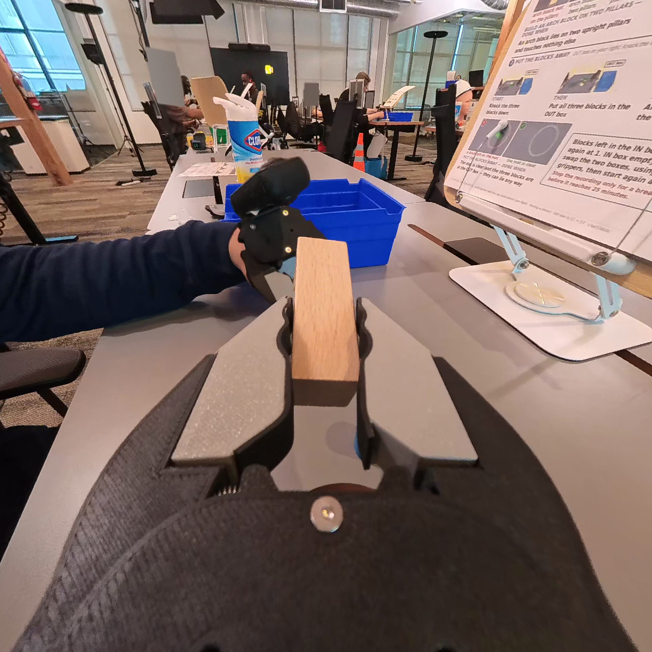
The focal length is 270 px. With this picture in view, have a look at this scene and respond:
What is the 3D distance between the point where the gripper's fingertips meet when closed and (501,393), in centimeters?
23.3

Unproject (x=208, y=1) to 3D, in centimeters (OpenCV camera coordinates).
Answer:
(-50.7, -140.1, 118.3)

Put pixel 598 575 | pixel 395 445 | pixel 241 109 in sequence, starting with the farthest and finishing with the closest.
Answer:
pixel 241 109
pixel 598 575
pixel 395 445

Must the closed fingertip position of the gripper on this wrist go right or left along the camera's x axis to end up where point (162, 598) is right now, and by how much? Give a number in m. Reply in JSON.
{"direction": "left", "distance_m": 0.024}

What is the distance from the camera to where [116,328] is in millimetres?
354

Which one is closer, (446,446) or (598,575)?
(446,446)

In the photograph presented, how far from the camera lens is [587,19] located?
0.263m

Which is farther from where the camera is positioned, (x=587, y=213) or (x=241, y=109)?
(x=241, y=109)

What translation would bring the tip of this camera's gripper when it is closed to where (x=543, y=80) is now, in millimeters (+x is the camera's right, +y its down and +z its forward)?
(237, -253, 145)

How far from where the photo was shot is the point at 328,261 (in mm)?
152

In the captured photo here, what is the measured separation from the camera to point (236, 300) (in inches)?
16.02

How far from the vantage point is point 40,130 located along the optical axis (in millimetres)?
3610

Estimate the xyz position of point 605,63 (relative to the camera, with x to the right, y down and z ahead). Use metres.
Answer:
(0.256, -0.240, 0.251)

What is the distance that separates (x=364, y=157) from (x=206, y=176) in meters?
3.984

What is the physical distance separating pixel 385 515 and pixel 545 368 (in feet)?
1.132

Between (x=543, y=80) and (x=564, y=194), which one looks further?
(x=543, y=80)

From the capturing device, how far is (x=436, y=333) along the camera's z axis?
0.349 metres

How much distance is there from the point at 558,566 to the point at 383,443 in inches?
1.39

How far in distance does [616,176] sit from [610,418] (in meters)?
0.218

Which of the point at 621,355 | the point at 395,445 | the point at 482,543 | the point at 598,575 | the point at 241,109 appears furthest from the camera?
the point at 241,109

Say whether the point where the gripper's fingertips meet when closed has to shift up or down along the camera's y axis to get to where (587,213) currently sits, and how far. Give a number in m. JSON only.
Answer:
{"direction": "up", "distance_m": 0.090}

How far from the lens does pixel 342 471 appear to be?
21.8cm

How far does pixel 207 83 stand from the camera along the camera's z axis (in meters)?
1.444

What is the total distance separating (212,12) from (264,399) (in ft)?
6.111

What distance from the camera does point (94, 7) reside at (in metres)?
3.426

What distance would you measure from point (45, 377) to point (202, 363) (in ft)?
1.510

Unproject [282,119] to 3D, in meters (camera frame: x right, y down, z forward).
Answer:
(-0.765, -3.622, 4.794)
